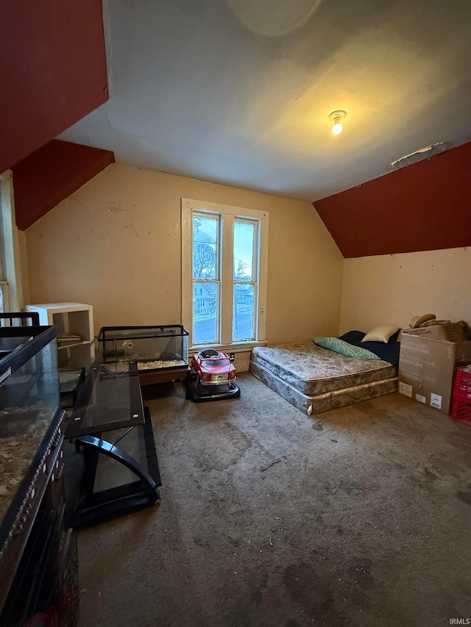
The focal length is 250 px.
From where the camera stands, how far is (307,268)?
150 inches

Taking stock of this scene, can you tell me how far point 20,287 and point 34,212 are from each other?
2.17ft

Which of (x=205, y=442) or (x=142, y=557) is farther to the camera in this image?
(x=205, y=442)

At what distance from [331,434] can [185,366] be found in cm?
149

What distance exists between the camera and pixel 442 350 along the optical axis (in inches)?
93.3

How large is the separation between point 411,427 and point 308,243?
2.61 m

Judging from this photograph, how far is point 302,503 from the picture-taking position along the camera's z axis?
1.40m

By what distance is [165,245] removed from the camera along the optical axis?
289cm

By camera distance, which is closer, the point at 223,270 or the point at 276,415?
the point at 276,415

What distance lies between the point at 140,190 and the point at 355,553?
3.29m

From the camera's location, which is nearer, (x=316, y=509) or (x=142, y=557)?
(x=142, y=557)

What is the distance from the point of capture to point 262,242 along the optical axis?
340cm

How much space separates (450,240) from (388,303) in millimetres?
1011

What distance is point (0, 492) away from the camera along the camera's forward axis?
804 millimetres

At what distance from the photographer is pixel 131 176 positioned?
8.78ft

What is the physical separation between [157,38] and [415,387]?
134 inches

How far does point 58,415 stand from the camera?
4.12 ft

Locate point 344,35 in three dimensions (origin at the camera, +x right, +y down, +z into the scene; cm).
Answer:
(51, -130, 118)

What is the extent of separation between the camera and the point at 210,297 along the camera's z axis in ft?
10.8

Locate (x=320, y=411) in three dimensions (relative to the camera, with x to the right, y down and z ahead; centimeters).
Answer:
(81, 94, 240)

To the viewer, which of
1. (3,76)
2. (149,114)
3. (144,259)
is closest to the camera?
(3,76)

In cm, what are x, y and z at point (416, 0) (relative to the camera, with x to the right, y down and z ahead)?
(74, -128, 102)

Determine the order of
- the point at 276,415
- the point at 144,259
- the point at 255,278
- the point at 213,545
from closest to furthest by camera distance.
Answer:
the point at 213,545
the point at 276,415
the point at 144,259
the point at 255,278
